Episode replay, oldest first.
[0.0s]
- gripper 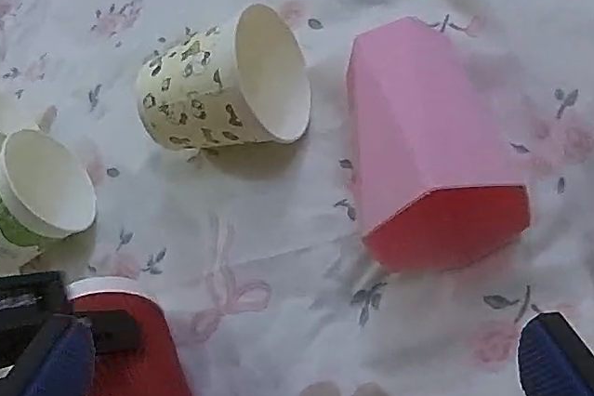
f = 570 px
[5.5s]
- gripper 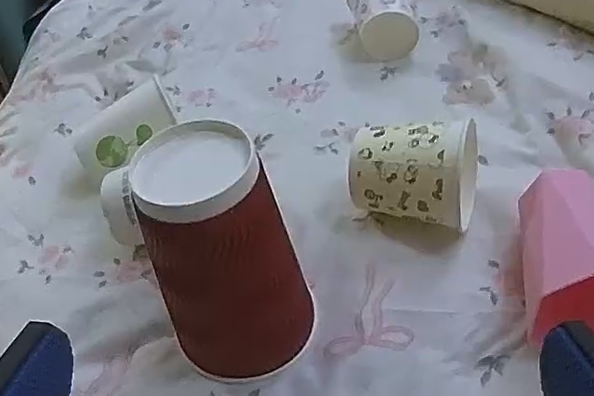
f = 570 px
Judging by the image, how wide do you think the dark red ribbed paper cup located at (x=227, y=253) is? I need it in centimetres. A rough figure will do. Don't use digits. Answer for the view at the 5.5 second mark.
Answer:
Seven centimetres
